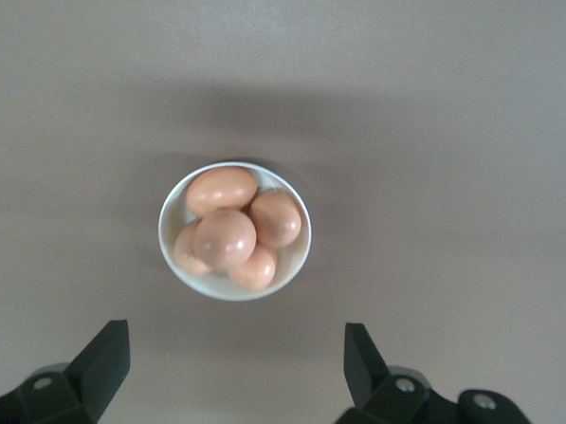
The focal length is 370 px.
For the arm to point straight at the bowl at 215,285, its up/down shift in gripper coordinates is 3 cm down.
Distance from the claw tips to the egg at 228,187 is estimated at 14 cm.
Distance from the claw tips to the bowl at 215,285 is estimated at 15 cm.
